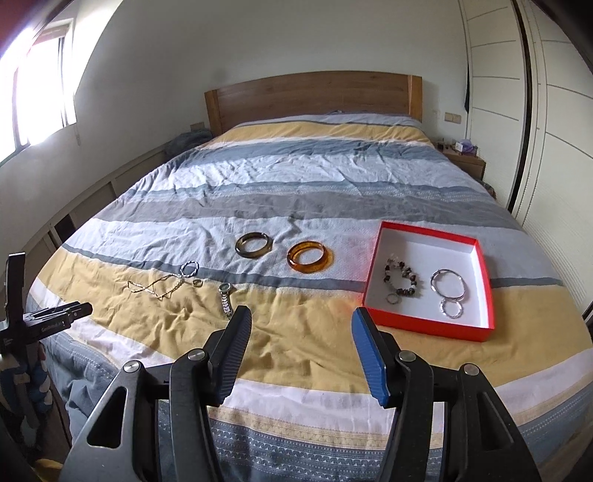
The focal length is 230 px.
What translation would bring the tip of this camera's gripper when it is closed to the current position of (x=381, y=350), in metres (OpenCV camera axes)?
(0.030, 0.001, -0.051)

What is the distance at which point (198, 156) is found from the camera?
1.291 meters

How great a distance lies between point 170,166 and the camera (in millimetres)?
1131

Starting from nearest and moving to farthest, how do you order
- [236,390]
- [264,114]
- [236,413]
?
[236,413]
[236,390]
[264,114]

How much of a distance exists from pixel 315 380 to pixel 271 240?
0.304 meters

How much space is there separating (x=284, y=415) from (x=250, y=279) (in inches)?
9.45

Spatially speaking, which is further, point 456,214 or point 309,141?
point 309,141

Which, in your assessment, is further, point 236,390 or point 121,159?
point 121,159

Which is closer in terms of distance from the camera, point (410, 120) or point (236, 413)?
point (236, 413)

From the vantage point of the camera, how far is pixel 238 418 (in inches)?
8.01

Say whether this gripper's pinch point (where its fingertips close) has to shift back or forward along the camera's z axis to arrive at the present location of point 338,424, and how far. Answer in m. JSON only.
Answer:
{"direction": "forward", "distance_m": 0.063}

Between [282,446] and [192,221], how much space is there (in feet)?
1.848

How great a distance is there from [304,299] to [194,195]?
2.035 ft

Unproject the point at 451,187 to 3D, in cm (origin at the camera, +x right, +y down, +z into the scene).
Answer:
(50.5, -22.0, 63.1)

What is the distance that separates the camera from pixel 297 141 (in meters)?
1.233

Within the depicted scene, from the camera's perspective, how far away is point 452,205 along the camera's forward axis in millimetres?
536

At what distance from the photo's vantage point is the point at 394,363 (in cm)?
7.1

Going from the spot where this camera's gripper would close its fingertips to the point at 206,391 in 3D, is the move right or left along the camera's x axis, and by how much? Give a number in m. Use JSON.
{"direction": "left", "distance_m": 0.031}

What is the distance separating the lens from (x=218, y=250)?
459mm

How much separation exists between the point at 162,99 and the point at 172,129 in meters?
0.360

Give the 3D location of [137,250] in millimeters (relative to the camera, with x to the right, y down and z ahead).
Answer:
(-432, -5, 490)

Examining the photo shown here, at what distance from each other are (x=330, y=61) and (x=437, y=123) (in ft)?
3.425

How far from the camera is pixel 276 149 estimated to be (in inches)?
43.61

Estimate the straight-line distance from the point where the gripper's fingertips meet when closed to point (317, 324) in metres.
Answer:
0.192

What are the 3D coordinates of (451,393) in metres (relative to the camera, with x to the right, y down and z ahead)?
(0.052, 0.048, 0.055)

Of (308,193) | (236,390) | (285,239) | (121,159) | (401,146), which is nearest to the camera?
(236,390)

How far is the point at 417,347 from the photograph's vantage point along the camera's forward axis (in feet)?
0.850
